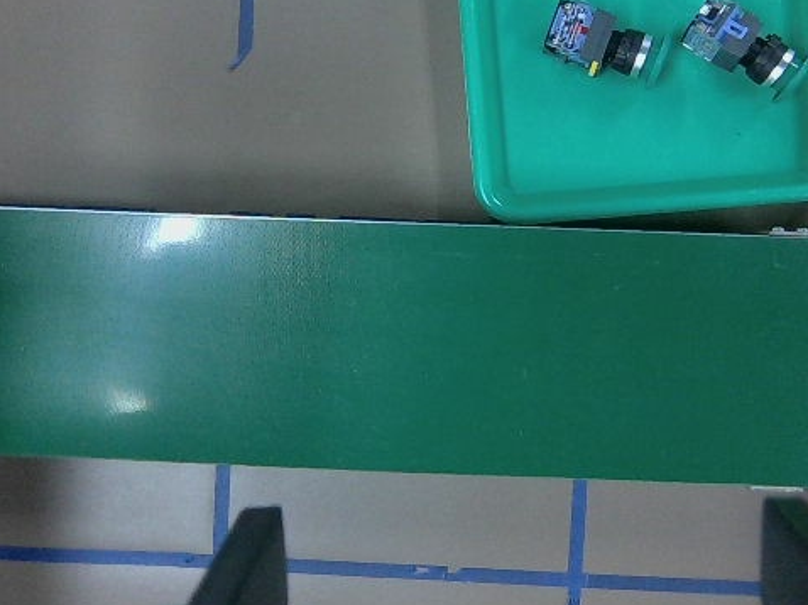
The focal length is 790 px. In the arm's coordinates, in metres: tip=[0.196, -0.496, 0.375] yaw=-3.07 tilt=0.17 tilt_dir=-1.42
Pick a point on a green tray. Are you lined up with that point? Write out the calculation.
Green tray: pixel (658, 161)
Going straight down, the gripper lands at: (490, 362)
Offset right in the picture ≈ 0.118 m
Offset up in the picture ≈ 0.127 m
Picture right, in the arm's axes = (cos(yaw), sin(yaw)) = (cos(-3.07), sin(-3.07)) = (-0.997, -0.072)
Picture up, in the arm's axes = (-sin(yaw), cos(yaw)) = (0.072, -0.997)
Move = offset right × picture right + offset up × picture up = 0.118 × (-0.997, -0.072) + 0.127 × (0.072, -0.997) = (-0.109, -0.135) m
New position = tip + move = (0.196, -0.496) + (-0.109, -0.135) = (0.087, -0.631) m
Distance to move = √((-0.109)² + (-0.135)²) = 0.174 m
Lined up (within 0.02 m)? 0.174 ≥ 0.02, so no
